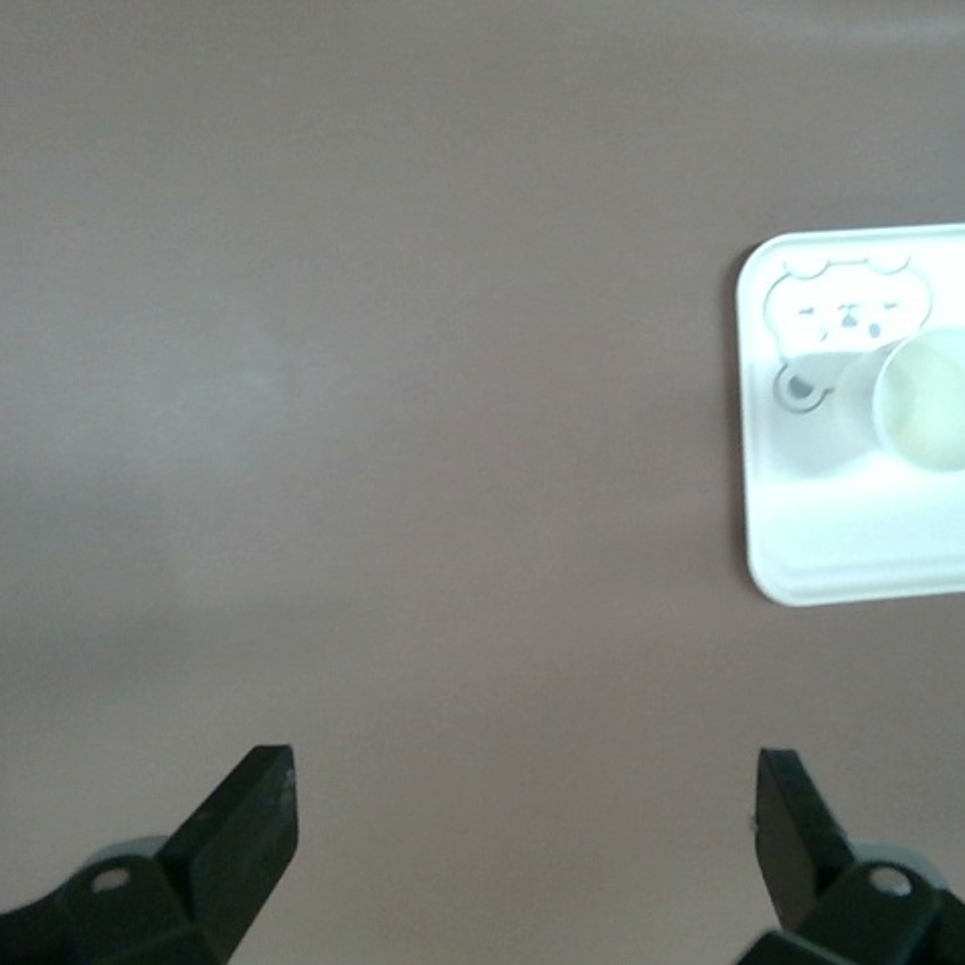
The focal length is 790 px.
Centering the tool tip on the cups @ [949, 399] calls for a sideways translation of 9.2 inches to the right.
Judging by eye, the cups @ [949, 399] are 18.4 inches from the camera.
Measured against the claw, the tray @ [790, 547] lies right.
The gripper's remaining advance to be level with the tray @ [790, 547] is 12.6 inches.
